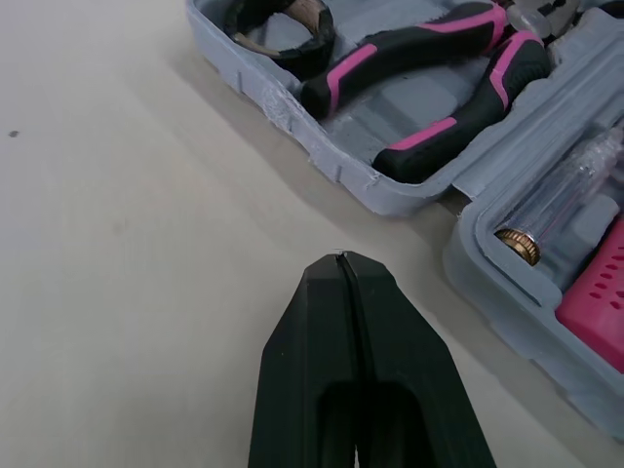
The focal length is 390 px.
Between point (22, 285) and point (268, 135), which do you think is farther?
point (268, 135)

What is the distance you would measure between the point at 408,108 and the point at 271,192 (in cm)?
6.0

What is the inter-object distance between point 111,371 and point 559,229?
0.135m

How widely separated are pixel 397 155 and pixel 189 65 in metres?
0.094

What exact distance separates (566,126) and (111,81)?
16.8 centimetres

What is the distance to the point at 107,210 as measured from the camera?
0.120m

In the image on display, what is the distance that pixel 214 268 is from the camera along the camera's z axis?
0.372 feet

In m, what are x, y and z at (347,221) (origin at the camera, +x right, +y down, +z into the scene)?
(0.012, -0.004, 0.123)

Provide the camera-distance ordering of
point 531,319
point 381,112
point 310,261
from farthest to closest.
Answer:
1. point 381,112
2. point 310,261
3. point 531,319

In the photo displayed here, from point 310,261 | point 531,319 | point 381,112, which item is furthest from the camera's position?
point 381,112

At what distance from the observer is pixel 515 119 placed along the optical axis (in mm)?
133

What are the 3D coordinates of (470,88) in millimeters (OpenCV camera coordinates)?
(64, -58, 151)

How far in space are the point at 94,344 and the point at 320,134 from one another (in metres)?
0.088

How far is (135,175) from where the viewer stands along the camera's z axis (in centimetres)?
12.7

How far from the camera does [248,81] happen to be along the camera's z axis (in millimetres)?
136

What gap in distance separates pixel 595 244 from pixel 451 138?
0.055m

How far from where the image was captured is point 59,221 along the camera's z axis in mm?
116

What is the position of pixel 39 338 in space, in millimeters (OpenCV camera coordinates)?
(-70, 27, 99)

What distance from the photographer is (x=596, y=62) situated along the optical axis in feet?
0.506

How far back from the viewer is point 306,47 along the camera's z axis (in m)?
0.143

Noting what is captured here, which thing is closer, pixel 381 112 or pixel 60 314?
pixel 60 314

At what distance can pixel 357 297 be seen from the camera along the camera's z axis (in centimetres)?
7.2
